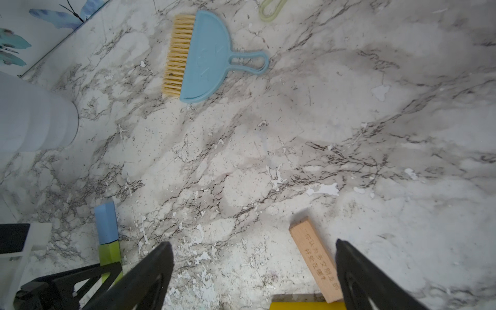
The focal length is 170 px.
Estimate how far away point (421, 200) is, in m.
0.164
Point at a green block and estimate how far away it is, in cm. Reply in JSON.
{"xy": [109, 251], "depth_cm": 28.0}
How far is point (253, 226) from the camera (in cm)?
21.8
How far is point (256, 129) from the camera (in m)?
0.221
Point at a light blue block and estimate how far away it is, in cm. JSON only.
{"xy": [106, 220], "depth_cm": 28.5}
